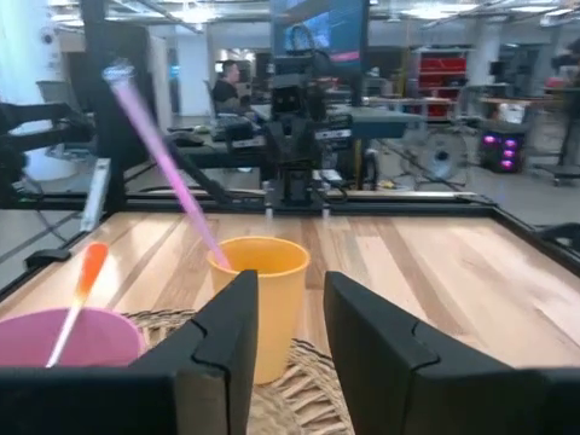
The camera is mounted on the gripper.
> What distance is the surface at (361, 110) from the camera at? Use feet.
4.0 feet
> what's the real distance the surface at (498, 184) to the surface at (83, 272)
Use feet.
14.2 feet
> How far are the surface at (556, 117) and the surface at (361, 110) from each other? Use feet.
12.8 feet
> Which is the closer of the two, the surface at (83, 272) or the surface at (556, 117)?
The surface at (83, 272)
> Camera-to-surface at (527, 302) range? Use feet.
1.5 feet
> Has the surface at (190, 45) got more than 5.6 feet of space between it and the camera?
Yes
